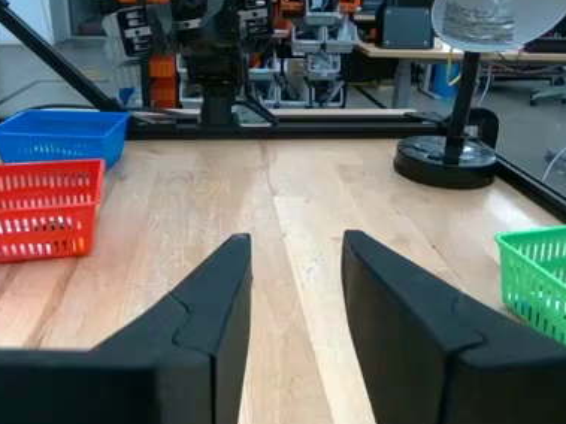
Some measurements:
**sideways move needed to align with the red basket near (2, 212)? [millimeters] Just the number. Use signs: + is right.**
-210

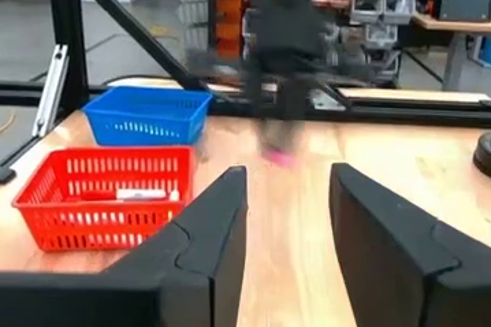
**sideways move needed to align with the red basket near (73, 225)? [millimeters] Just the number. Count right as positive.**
-157

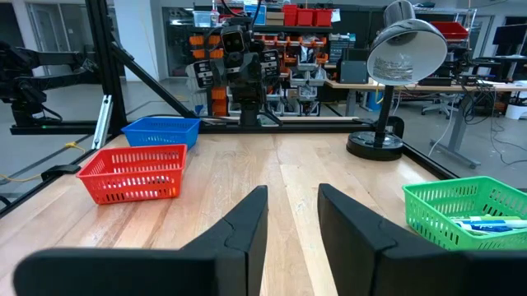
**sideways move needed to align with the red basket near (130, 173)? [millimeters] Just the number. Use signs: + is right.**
-210

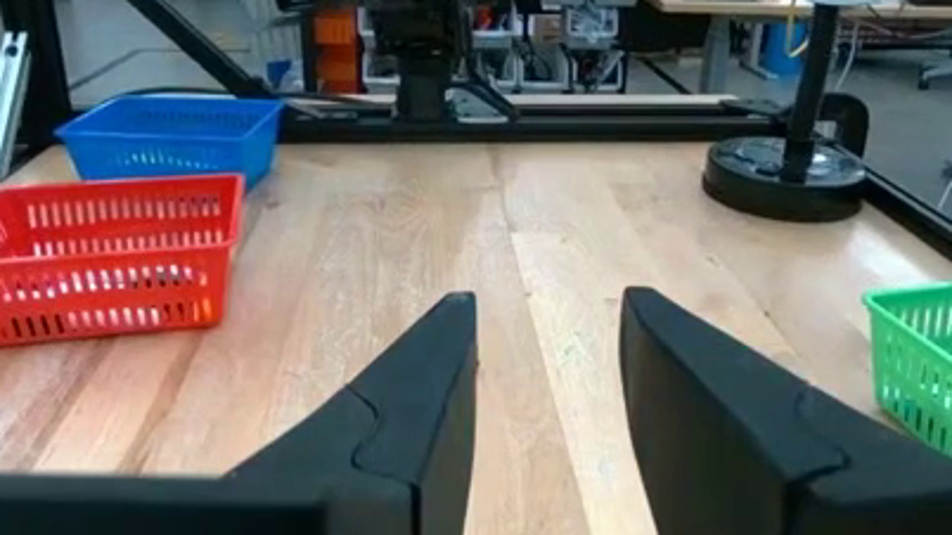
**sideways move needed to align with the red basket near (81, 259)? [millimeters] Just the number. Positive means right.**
-210

